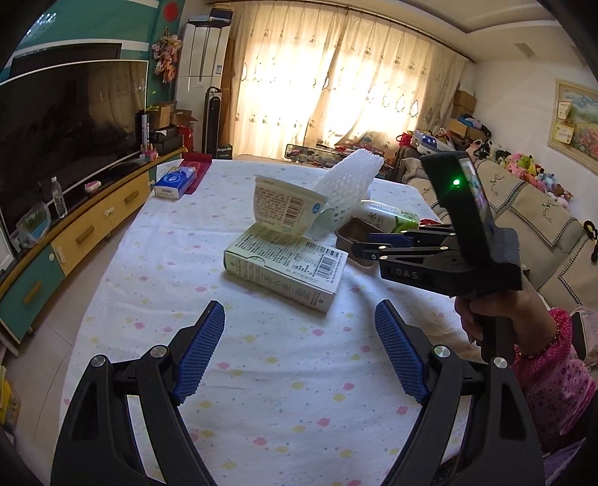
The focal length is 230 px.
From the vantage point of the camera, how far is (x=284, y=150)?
2712 millimetres

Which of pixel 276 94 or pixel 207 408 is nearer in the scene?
pixel 207 408

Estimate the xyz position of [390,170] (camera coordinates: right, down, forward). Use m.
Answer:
(1.106, -0.902, 2.475)

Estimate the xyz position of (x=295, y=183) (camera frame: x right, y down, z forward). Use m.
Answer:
(-0.004, -0.129, 0.460)

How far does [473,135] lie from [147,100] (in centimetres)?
342.9

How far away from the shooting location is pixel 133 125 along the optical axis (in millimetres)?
1352

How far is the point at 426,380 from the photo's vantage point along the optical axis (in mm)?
62

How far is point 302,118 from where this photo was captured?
2508 millimetres

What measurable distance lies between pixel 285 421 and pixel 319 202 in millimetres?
204

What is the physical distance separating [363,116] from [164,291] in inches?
114.48

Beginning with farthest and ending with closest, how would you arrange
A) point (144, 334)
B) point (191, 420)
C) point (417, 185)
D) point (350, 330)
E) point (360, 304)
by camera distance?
point (417, 185) > point (360, 304) > point (350, 330) > point (144, 334) > point (191, 420)

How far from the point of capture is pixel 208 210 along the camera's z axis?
0.33m

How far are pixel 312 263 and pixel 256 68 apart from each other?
2.90 metres

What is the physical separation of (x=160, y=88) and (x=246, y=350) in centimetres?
263.5

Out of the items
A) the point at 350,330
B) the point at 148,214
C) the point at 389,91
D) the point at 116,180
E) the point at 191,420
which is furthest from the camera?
the point at 389,91

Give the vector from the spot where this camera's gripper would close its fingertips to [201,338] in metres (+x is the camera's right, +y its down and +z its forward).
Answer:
(-0.040, 0.004, -0.045)

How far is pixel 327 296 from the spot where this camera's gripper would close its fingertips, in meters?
0.08

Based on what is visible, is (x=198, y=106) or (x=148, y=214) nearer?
(x=148, y=214)

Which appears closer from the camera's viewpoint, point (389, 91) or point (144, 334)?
point (144, 334)

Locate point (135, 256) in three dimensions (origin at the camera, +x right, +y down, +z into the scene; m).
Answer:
(-0.195, 0.012, 0.227)

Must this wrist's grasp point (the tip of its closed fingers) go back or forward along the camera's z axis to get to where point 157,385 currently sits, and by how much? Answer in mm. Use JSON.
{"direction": "back", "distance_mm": 76}

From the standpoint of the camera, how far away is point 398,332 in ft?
0.29

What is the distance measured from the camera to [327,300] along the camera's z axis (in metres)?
0.21

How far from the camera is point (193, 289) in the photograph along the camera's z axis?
211 millimetres

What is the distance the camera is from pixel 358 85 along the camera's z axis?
86.06 inches

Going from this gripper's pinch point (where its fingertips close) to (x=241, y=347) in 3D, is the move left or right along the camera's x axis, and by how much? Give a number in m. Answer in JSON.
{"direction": "left", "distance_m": 0.046}

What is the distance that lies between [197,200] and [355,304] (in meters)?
0.29
